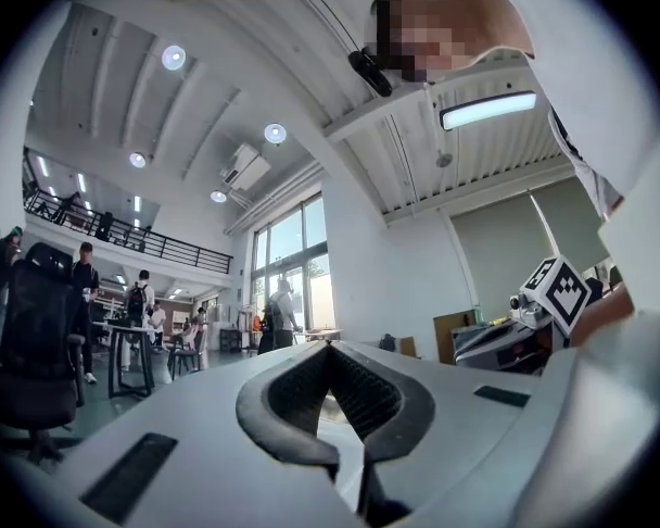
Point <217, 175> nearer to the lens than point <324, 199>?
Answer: no
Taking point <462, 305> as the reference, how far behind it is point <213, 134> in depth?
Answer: 1.51m
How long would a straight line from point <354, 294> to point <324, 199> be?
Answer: 2.82m
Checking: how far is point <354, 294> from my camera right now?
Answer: 3.29m
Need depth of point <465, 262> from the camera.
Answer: 2.35m
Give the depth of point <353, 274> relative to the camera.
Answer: 3.42m
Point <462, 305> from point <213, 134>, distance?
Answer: 7.81m
